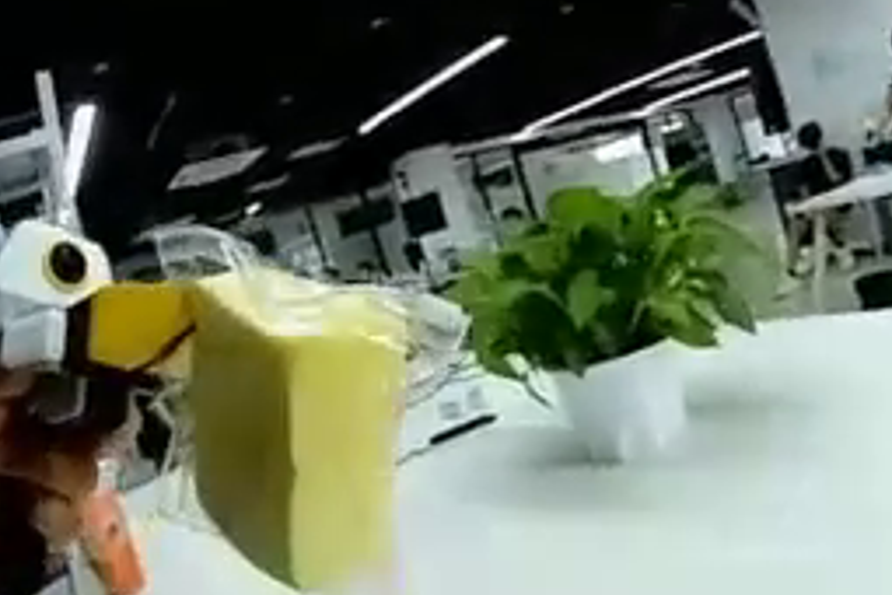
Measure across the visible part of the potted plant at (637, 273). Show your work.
Actual size: about 29.9 cm
Endpoints: (549, 379), (710, 186)
Size in pixels = sqrt((710 - 549)^2 + (379 - 186)^2) = 251 px
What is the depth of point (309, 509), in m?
0.19
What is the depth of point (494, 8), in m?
4.81
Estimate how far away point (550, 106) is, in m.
5.81
